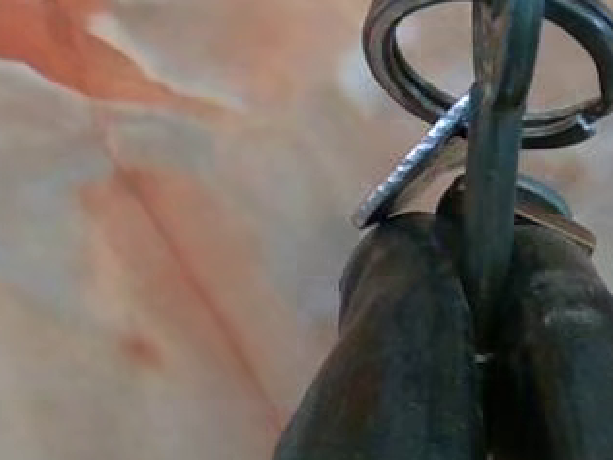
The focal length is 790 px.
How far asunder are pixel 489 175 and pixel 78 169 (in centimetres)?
14.1

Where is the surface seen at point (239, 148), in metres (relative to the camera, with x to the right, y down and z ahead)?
(-0.015, -0.019, 0.187)

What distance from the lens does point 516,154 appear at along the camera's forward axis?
0.075 meters

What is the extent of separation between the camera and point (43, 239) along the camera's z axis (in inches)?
8.30

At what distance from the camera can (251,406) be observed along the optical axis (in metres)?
0.243

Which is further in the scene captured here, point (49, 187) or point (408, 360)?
point (49, 187)

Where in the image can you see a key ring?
(493, 39)

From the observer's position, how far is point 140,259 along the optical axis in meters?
0.212

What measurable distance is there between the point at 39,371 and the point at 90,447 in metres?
0.036

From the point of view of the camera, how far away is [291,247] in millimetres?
204

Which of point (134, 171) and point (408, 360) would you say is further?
point (134, 171)

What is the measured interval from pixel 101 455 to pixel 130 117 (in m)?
0.130

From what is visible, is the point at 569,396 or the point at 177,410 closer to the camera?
the point at 569,396

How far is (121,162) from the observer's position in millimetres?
194

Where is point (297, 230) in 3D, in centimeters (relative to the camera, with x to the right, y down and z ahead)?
(-0.2, 0.0, 20.0)

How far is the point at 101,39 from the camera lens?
17.5 centimetres

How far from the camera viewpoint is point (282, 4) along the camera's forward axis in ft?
0.539
